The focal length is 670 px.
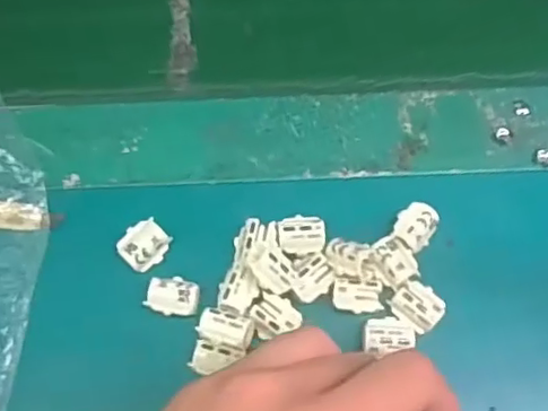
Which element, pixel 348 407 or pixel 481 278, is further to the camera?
pixel 481 278

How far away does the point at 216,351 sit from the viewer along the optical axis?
29.0 cm

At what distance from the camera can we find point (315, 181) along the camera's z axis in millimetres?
333

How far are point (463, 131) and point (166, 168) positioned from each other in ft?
0.499

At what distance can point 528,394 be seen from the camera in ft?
0.976

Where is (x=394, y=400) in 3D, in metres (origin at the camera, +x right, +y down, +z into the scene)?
(0.038, 0.061, 0.213)

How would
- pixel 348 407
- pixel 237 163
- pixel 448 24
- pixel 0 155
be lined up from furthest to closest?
pixel 448 24 → pixel 237 163 → pixel 0 155 → pixel 348 407

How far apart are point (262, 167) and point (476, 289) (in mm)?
117

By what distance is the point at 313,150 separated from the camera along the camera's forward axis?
0.338 meters

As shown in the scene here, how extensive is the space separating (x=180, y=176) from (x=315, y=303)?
0.303 ft

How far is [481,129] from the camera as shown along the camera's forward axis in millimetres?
345

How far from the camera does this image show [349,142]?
0.340m

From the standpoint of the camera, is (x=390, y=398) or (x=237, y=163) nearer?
(x=390, y=398)

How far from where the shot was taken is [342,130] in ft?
1.127

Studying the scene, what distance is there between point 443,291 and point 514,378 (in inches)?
1.89

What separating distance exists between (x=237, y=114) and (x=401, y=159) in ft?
0.284

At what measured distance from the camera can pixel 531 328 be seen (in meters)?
0.307

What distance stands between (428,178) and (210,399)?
172 mm

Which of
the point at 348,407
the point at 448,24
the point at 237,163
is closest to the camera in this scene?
the point at 348,407

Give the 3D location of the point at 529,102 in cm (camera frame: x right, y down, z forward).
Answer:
(13.2, -5.3, 34.9)

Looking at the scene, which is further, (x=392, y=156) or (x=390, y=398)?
(x=392, y=156)

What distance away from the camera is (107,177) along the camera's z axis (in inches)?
13.07

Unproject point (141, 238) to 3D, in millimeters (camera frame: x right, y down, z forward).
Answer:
(-61, 15, 307)
